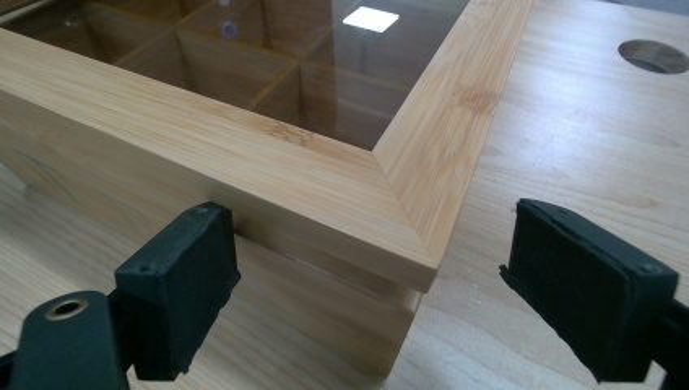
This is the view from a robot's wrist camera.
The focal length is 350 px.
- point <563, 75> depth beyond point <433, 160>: 0.18 m
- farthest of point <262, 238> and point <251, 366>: point <251, 366>
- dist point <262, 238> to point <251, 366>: 0.09 m
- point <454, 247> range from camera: 0.18 m
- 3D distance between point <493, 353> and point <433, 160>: 0.10 m
